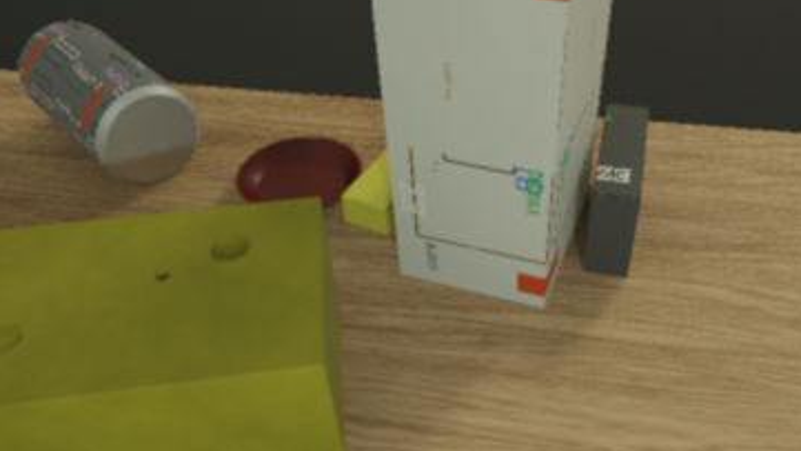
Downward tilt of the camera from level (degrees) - 41 deg
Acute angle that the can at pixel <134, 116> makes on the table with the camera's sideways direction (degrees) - 50 deg
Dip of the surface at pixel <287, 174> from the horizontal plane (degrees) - 1 deg
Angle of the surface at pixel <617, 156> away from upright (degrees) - 90 deg
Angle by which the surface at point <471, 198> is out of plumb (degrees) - 0 deg
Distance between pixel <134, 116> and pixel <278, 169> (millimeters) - 90 mm
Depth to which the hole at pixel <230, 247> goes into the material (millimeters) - 5 mm
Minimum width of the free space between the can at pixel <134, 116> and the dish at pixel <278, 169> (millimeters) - 35 mm
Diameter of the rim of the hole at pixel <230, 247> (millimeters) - 18 mm
